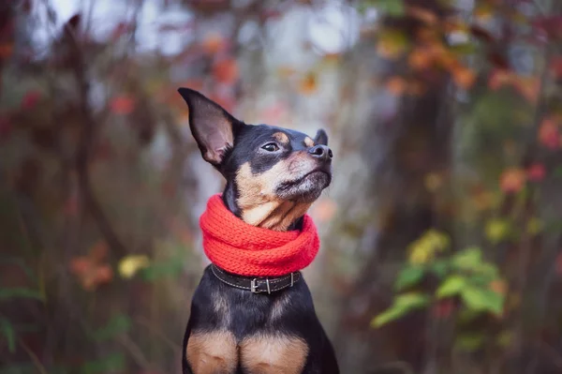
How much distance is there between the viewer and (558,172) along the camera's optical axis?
4.44 m

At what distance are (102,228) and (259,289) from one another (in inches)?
110

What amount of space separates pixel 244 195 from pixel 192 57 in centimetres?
356

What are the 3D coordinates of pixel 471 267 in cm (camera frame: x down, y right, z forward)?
(52, 123, 383)

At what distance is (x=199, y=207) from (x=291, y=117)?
348 cm

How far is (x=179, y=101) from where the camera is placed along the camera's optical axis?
569 centimetres

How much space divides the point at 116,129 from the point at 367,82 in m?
3.02

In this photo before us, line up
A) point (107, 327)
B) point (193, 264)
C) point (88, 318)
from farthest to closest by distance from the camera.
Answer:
point (193, 264) → point (88, 318) → point (107, 327)

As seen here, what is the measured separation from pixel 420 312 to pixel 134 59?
140 inches

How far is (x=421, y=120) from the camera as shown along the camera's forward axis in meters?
5.84

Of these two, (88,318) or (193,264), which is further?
(193,264)

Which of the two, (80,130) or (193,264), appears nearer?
(80,130)

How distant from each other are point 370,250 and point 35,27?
11.9 feet

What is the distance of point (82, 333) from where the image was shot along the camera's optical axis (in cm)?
484

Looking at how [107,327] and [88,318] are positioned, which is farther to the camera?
[88,318]

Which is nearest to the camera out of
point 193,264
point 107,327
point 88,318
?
point 107,327

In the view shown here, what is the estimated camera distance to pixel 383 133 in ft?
20.1

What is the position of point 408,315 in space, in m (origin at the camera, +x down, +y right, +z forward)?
(1.19, 1.19, 5.52)

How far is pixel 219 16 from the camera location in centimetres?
579

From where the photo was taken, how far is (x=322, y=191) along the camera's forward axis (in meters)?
2.51

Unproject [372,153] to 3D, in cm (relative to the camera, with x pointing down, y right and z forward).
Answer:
(-35, 96, 622)

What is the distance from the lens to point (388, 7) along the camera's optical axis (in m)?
3.82

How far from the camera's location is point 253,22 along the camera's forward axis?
6020 millimetres
